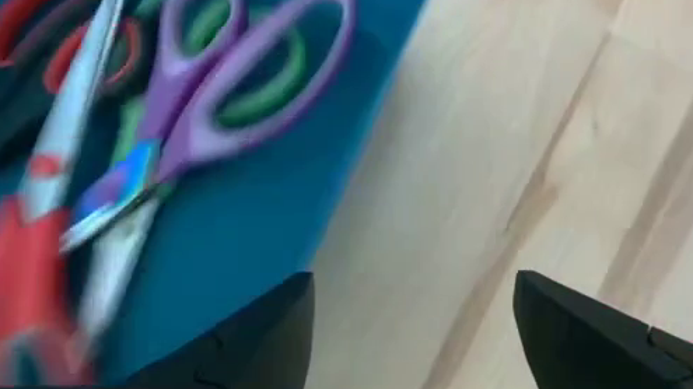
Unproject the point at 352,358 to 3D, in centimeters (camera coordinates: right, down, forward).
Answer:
(0.3, 7.0, 19.0)

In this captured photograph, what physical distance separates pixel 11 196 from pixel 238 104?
10.3 centimetres

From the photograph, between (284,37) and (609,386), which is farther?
(284,37)

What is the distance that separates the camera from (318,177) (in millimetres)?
198

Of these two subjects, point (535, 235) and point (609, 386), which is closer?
point (609, 386)

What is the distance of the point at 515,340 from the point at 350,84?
132 millimetres

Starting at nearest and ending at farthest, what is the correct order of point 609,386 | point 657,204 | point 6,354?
point 609,386 → point 6,354 → point 657,204

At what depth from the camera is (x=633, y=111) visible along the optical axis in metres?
0.197

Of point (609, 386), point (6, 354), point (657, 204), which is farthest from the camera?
point (657, 204)

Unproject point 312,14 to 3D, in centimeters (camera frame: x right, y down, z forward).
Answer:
(-1.4, -7.6, 19.6)

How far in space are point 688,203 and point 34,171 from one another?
10.93 inches

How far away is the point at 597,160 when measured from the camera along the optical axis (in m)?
0.195

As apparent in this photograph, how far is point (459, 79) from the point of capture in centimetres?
20.4

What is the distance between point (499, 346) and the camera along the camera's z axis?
7.37 inches

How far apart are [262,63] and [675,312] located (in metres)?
0.208

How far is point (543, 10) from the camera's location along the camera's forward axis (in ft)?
0.676

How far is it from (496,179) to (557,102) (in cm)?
4.6

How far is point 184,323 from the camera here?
194 mm

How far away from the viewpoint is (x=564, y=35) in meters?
0.204

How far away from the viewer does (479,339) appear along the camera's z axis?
0.617ft

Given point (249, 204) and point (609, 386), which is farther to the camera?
point (249, 204)

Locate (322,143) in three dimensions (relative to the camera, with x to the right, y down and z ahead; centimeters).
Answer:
(-1.0, -2.2, 20.0)

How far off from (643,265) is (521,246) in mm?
54
